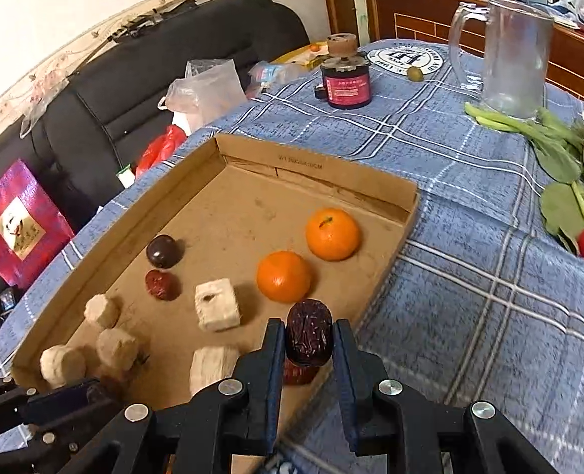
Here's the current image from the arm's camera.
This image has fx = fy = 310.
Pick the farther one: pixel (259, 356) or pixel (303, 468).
pixel (303, 468)
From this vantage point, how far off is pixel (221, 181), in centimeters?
29.4 centimetres
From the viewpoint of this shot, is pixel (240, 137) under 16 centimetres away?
no
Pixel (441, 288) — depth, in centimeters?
18.2 centimetres
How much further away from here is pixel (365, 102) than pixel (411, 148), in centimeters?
6.5 centimetres
